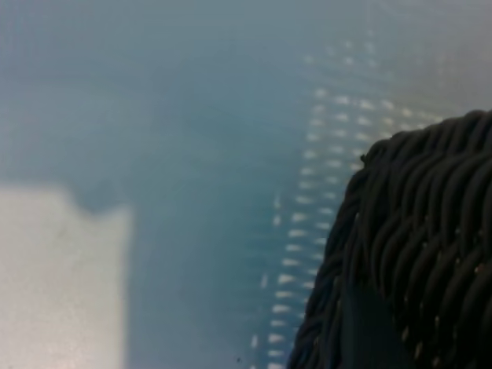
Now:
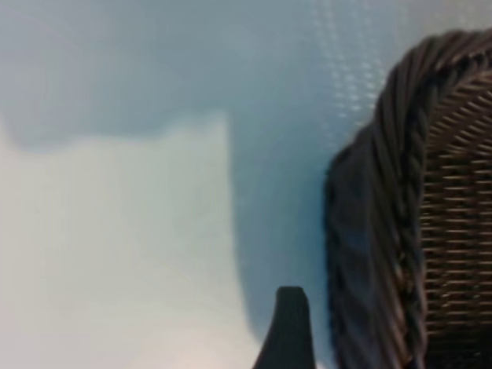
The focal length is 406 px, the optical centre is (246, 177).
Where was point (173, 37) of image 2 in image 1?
[137, 26]
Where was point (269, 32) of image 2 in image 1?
[252, 41]
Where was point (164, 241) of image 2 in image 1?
[91, 279]
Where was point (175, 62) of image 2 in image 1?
[135, 57]
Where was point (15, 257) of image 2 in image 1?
out of view
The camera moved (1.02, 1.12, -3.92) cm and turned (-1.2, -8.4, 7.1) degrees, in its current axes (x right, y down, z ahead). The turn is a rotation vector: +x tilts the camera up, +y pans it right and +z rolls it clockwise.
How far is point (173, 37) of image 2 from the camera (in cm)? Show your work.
Same point in image 1: (137, 26)
Lens distortion: small
With the camera's turn undone = (137, 26) rotated by (1.2, 8.4, -7.1) degrees = (180, 32)
Parallax in x = 180 - 173 = 7 px, too small to triangulate
Depth ≈ 21.5 cm
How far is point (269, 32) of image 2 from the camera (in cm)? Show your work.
Same point in image 1: (252, 41)
Lens distortion: small
With the camera's turn undone = (252, 41) rotated by (1.2, 8.4, -7.1) degrees = (294, 27)
Parallax in x = 294 - 269 = 25 px
Pixels from centre = 294 - 246 = 48 px
Depth = (focal length * move right - pixels from centre * move ahead) / parallax = (406 * 1.02 - 48 * (-3.92)) / 25 = (414.12 - (-188.16)) / 25 = 602.28 / 25 = 24.1 cm
